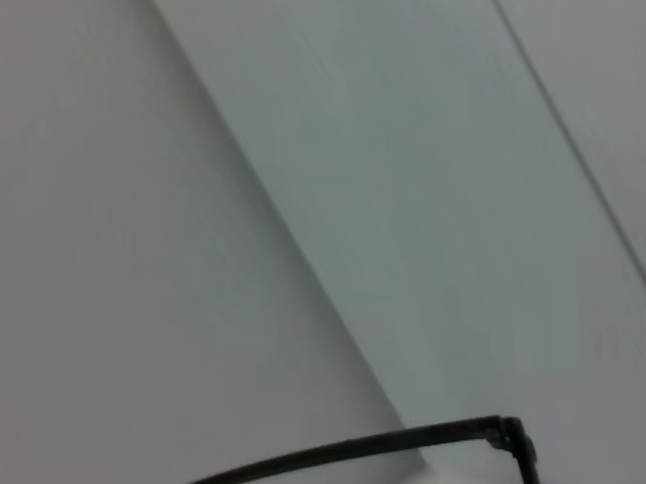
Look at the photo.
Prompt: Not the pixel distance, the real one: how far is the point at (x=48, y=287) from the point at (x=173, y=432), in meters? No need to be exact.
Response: 0.16 meters

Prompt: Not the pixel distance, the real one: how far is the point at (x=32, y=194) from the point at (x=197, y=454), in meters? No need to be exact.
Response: 0.25 meters

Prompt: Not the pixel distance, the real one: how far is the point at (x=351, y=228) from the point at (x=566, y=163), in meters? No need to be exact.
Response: 0.27 meters

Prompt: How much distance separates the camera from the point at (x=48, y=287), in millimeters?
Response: 704 millimeters

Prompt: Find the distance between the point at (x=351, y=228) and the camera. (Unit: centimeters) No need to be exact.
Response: 74 centimeters

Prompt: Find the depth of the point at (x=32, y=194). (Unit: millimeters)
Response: 700 millimeters

